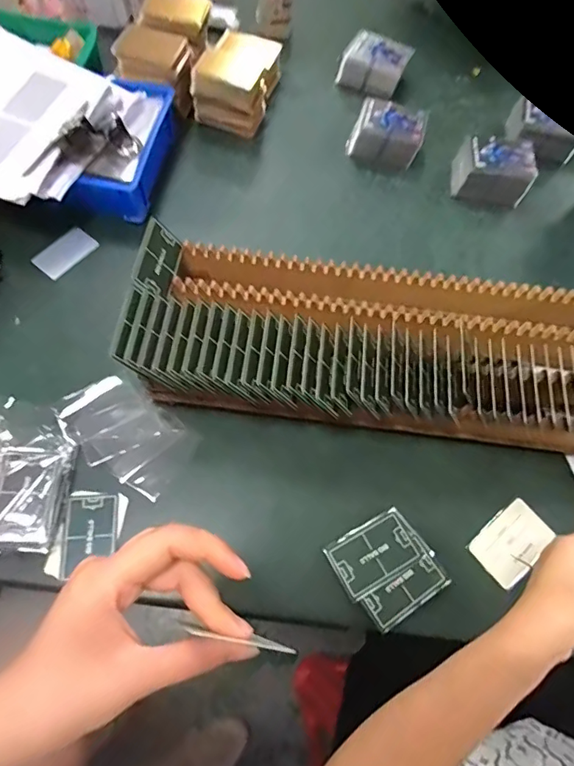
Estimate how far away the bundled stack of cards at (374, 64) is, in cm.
77.6
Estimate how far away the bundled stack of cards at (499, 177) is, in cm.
69.7
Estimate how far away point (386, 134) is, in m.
0.691
